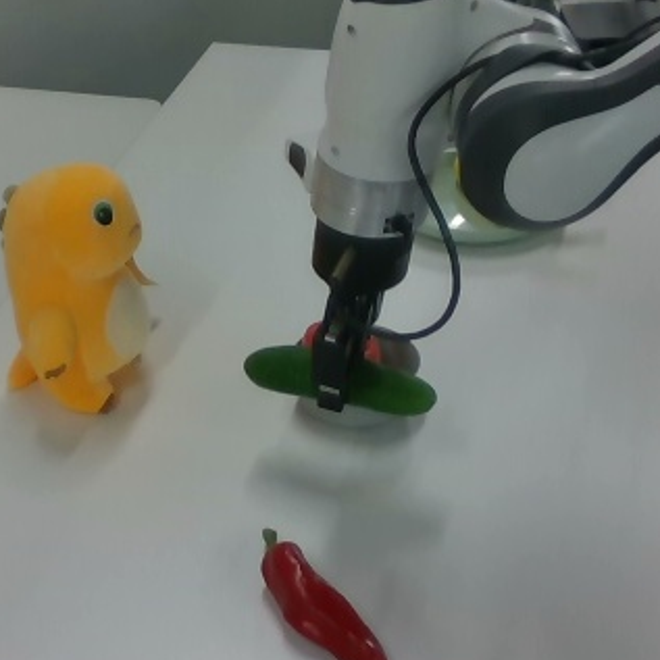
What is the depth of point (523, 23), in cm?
84.5
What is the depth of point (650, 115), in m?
0.77
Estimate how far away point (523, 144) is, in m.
0.78
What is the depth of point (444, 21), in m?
0.82
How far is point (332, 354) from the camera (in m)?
0.97
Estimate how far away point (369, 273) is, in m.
0.95
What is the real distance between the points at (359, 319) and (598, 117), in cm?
26.7
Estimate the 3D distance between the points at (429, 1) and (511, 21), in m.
0.07
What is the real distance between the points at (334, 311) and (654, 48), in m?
0.30
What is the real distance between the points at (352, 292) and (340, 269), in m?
0.02
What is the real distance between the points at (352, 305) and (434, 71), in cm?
19.7
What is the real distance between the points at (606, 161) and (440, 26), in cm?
13.8
